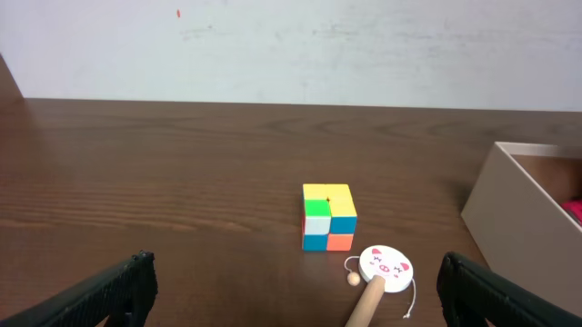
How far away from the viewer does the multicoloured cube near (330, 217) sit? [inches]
11.0 in
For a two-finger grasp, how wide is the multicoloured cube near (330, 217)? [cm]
5.0 cm
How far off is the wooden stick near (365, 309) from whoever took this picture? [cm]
24.3 cm
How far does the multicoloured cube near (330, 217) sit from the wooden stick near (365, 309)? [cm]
8.2 cm
